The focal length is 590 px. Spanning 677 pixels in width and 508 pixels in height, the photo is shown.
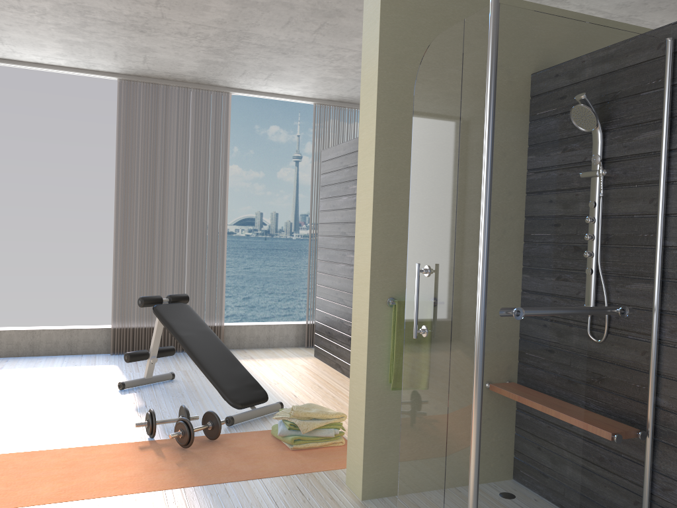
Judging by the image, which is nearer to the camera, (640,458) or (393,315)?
(640,458)

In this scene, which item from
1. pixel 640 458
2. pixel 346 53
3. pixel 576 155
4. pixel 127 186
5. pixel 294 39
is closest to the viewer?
pixel 576 155

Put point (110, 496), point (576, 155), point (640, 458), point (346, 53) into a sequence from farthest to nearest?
point (346, 53) > point (110, 496) > point (640, 458) > point (576, 155)

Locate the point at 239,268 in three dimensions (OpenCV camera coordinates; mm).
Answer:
(-6159, 927, 36535)

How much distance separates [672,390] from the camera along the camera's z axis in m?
2.26

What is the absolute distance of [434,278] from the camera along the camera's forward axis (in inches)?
89.9

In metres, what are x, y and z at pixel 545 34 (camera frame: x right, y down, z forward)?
(0.72, -0.77, 2.05)

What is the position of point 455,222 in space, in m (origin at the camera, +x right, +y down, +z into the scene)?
(0.43, -0.12, 2.15)

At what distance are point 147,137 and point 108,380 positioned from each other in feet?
8.01

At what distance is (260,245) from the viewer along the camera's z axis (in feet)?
119

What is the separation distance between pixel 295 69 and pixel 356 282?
10.0 feet

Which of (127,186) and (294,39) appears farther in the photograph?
(127,186)

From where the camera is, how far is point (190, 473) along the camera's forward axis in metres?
3.04

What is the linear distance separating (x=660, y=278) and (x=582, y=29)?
998mm

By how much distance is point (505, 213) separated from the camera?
6.62 feet

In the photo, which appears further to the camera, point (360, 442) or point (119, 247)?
point (119, 247)

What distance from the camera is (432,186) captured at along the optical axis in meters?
2.31

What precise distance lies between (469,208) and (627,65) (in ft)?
2.73

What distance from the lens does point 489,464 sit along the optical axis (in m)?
2.04

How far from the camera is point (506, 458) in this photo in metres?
2.06

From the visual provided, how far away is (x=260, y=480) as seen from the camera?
299 centimetres

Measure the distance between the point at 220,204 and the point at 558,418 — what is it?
183 inches

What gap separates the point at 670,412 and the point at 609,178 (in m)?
0.94
